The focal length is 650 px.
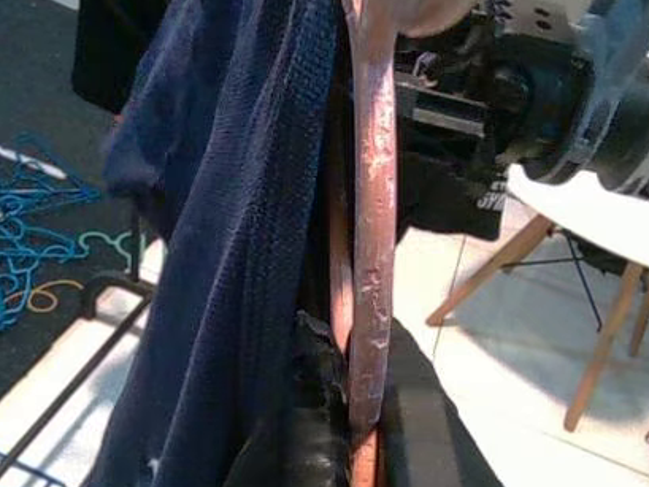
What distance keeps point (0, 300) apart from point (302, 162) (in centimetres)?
114.3

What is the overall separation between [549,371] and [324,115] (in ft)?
4.78

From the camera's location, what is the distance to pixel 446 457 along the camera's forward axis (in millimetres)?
66

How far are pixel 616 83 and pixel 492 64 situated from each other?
0.04 meters

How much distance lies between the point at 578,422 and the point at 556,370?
136 millimetres

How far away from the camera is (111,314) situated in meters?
1.16

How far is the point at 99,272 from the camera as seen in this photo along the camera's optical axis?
121.7cm

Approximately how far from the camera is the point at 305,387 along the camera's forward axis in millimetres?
73

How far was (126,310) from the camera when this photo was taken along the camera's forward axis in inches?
46.62

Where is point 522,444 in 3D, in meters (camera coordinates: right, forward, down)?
(0.380, 1.244, 0.389)

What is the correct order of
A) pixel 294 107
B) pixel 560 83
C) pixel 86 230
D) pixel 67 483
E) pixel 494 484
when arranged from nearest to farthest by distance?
pixel 494 484, pixel 294 107, pixel 560 83, pixel 67 483, pixel 86 230

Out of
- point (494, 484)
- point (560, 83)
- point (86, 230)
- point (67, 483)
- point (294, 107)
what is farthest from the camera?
point (86, 230)

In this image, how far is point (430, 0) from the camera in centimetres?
7.4

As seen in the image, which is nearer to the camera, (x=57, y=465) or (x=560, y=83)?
(x=560, y=83)

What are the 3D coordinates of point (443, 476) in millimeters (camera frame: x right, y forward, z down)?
(12, 64, 23)

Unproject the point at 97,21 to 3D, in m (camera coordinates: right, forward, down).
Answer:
(-0.223, 0.621, -0.218)

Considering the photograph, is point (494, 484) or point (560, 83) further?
point (560, 83)

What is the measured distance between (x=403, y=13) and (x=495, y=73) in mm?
162

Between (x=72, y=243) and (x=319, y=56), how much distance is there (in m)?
1.27

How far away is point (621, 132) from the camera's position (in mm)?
251

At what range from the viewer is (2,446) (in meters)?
0.89

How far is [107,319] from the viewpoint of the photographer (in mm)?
1152

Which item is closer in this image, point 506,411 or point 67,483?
point 67,483
